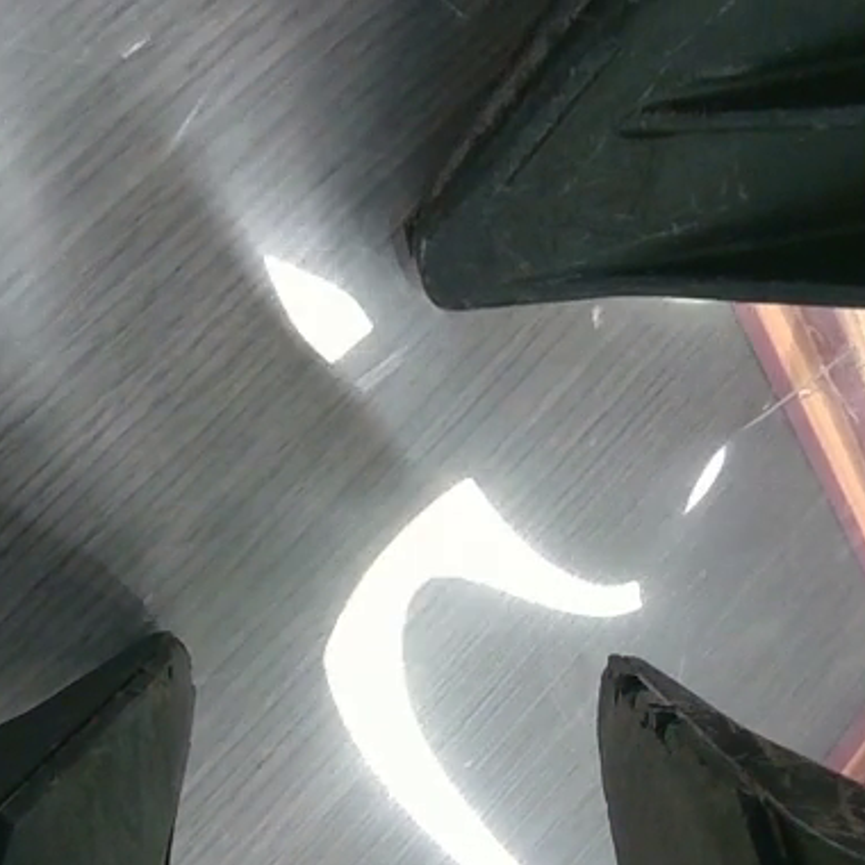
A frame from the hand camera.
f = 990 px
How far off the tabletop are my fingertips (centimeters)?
2.2
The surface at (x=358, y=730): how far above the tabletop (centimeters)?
0.0
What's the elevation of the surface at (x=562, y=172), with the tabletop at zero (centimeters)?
3.5
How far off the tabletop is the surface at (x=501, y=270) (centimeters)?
2.6
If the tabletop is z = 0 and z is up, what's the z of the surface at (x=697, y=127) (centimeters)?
4.7
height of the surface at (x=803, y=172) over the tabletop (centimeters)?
5.3
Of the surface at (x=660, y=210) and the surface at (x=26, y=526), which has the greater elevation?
surface at (x=660, y=210)
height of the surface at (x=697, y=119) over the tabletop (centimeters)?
4.8
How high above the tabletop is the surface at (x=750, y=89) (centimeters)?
5.1
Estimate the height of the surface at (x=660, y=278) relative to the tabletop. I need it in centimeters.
3.8
